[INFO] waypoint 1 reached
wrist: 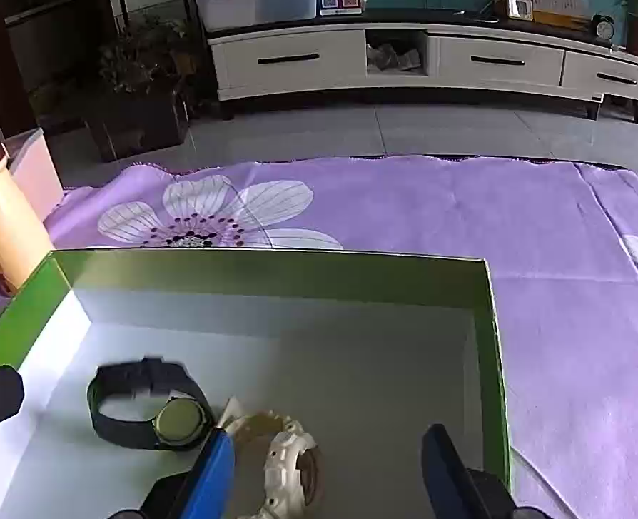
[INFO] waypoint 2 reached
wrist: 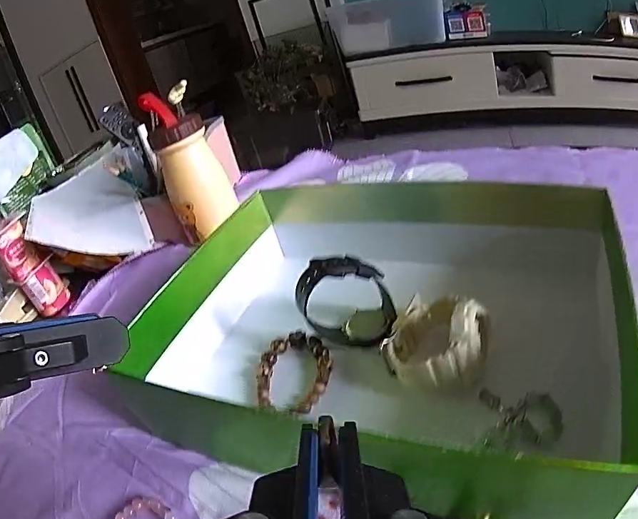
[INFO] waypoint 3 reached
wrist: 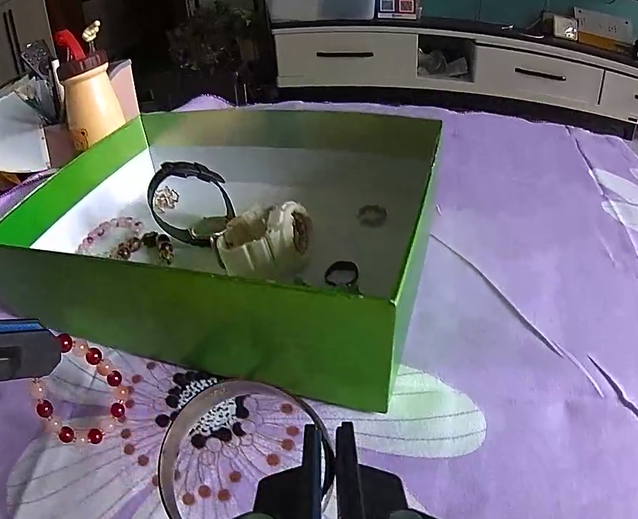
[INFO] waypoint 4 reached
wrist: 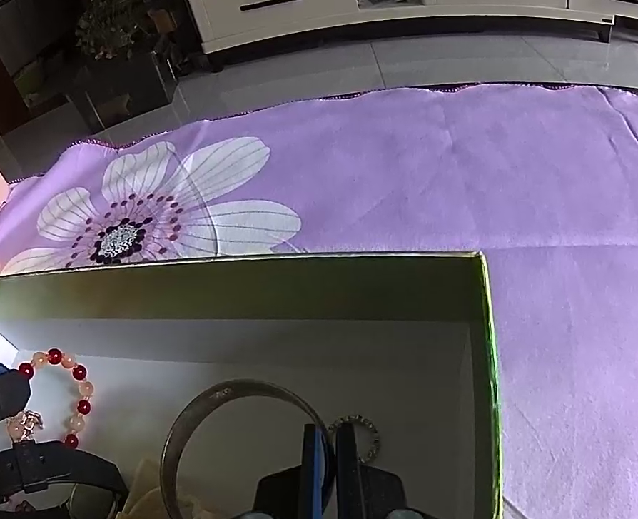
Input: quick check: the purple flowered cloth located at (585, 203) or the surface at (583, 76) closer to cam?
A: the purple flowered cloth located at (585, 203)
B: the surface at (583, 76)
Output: A
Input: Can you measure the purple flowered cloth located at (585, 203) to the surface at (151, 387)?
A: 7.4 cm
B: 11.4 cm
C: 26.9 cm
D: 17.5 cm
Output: C
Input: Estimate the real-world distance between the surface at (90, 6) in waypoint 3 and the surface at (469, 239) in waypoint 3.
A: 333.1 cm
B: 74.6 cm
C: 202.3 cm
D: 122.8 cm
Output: A
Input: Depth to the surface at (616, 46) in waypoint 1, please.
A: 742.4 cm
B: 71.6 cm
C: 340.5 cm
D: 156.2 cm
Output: D
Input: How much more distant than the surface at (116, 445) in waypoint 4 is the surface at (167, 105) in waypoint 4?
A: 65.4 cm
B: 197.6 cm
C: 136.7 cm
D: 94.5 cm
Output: C
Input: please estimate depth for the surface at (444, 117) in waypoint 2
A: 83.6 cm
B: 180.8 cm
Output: B
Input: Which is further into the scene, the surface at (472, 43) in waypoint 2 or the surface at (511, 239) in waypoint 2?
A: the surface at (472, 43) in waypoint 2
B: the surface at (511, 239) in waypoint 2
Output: A
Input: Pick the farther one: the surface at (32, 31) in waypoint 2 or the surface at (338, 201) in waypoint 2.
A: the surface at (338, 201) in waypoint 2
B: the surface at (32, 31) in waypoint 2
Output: B
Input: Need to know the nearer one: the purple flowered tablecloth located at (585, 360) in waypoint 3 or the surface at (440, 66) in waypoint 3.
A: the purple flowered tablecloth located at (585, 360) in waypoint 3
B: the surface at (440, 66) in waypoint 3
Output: A
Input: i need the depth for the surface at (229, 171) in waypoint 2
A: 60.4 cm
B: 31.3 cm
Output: A
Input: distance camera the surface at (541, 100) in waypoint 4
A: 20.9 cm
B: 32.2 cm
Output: B
